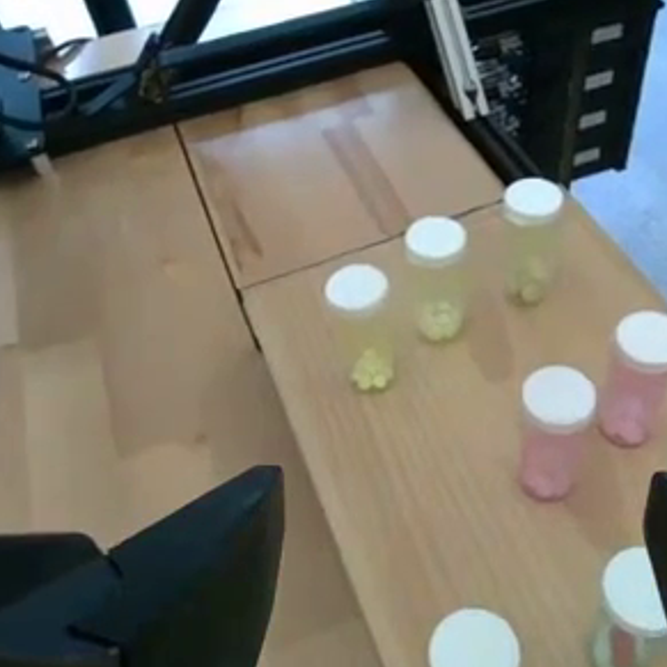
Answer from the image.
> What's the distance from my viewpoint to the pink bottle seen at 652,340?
28.2 centimetres or so.
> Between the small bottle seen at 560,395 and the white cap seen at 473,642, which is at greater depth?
The small bottle, I'd say.
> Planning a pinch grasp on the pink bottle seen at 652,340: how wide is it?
2.3 centimetres, roughly.
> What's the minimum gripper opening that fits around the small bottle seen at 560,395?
Close to 2.1 centimetres.
